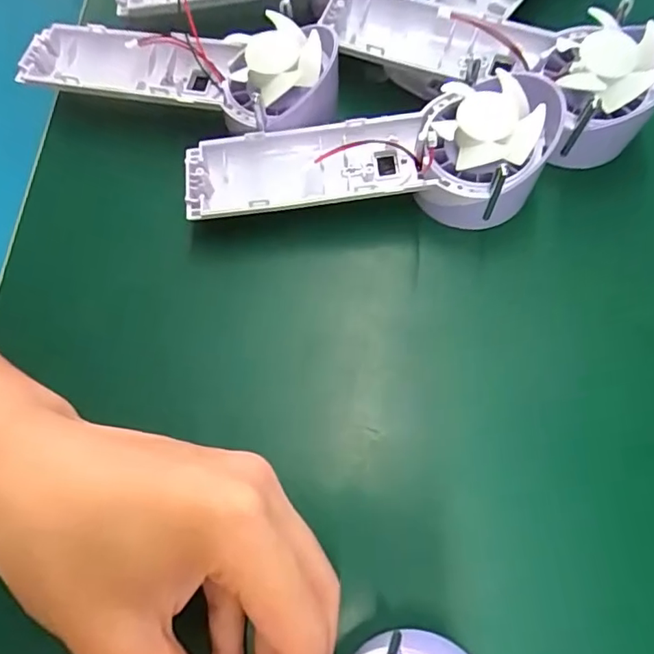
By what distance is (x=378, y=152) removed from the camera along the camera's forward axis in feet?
0.872

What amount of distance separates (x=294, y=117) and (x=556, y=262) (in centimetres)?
14.9

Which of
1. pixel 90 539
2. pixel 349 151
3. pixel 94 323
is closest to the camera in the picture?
pixel 90 539

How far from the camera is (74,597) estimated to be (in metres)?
0.161

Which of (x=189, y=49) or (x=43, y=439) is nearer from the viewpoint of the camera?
(x=43, y=439)

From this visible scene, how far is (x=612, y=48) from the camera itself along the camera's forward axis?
0.249m

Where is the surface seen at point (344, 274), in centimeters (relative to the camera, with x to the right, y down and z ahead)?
(0.9, -2.7, 27.5)

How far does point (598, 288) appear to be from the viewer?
265 millimetres

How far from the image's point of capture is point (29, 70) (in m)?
0.282

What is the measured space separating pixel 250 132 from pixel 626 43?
182mm

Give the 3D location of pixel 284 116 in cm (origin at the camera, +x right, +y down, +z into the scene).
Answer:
(-2.1, -10.5, 26.3)

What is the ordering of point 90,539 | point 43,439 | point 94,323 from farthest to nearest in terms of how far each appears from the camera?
point 94,323
point 43,439
point 90,539

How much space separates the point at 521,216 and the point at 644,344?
0.281 ft

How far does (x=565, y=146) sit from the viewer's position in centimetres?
26.6

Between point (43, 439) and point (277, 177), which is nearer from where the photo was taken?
point (43, 439)

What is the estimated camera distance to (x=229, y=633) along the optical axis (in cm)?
20.5

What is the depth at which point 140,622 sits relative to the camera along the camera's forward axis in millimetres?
164

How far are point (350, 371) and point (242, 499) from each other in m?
0.101

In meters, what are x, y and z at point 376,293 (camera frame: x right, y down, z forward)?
(0.025, -0.017, 0.270)

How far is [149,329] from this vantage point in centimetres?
29.3

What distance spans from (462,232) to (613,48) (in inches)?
4.23

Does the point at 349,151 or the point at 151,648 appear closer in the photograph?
the point at 151,648
